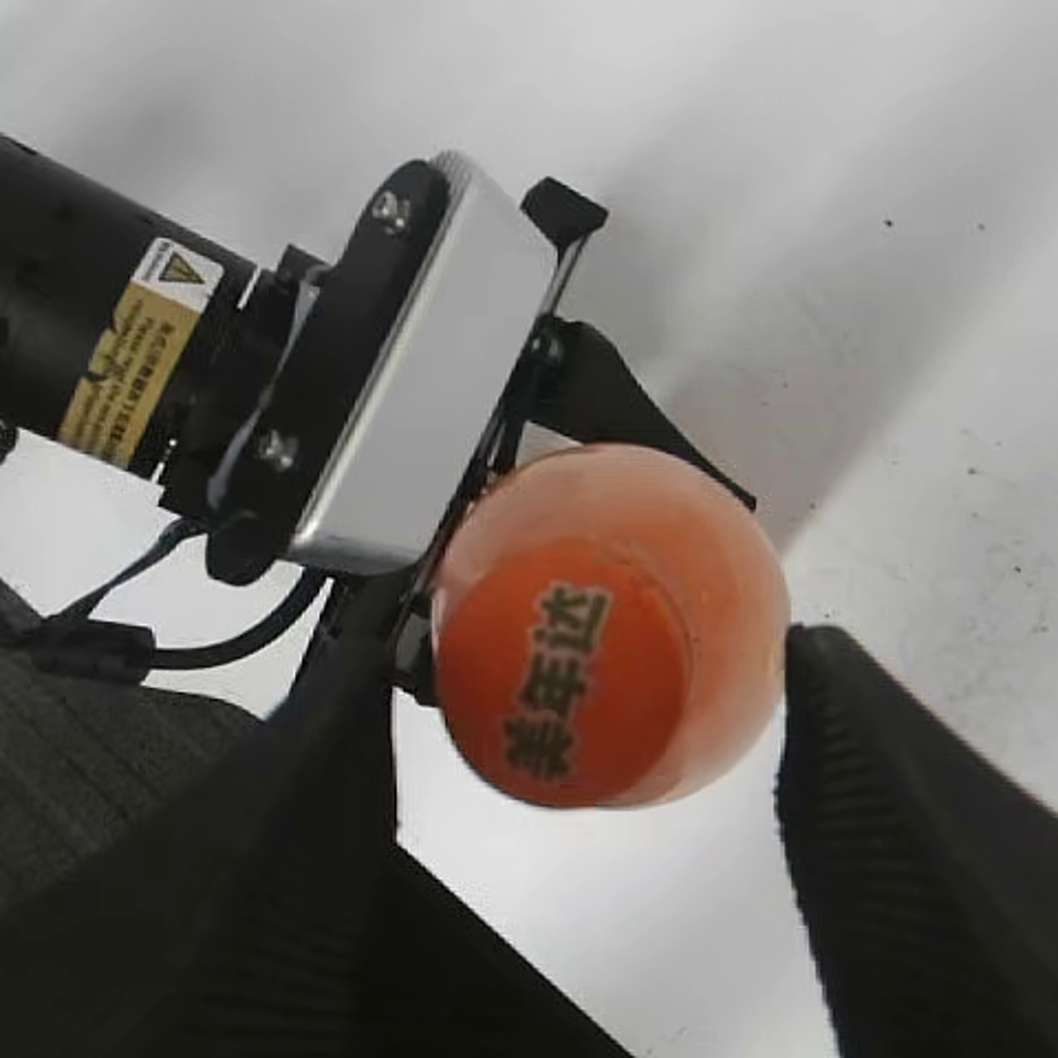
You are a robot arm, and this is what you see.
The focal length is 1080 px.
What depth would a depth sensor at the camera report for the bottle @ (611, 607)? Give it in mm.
The range from the camera to the bottle @ (611, 607) is 118 millimeters.
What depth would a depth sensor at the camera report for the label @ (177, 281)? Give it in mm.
The range from the camera to the label @ (177, 281) is 227 millimeters.
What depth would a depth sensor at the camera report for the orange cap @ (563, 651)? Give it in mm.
The range from the camera to the orange cap @ (563, 651) is 118 millimeters.
